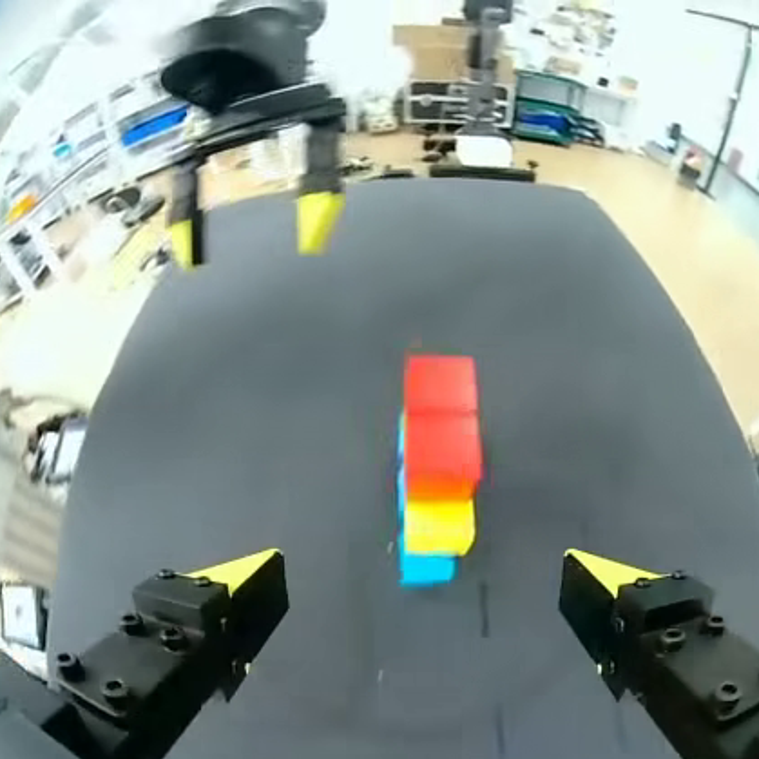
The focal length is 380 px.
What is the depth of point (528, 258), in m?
0.421
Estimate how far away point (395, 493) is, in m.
0.265
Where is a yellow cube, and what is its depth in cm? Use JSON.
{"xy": [439, 526], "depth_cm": 16.5}
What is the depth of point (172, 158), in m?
0.170
